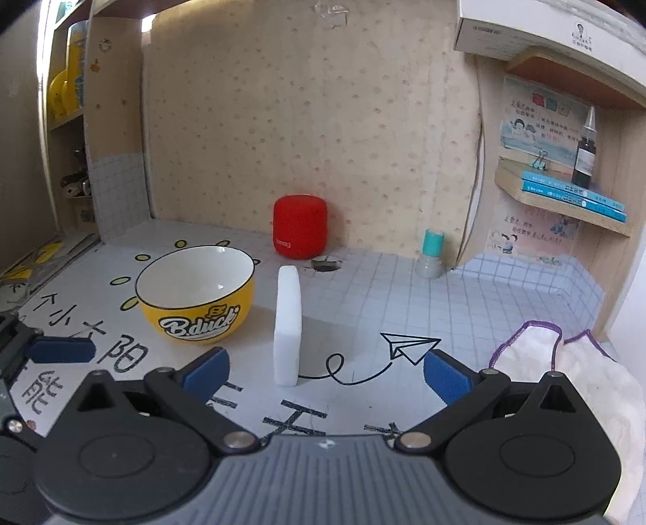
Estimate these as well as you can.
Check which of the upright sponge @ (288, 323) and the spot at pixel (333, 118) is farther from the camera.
The spot at pixel (333, 118).

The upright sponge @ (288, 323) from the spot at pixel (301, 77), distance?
Around 0.348 m.

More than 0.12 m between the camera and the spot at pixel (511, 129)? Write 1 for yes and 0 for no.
1

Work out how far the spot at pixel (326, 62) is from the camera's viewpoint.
Around 0.336 m.

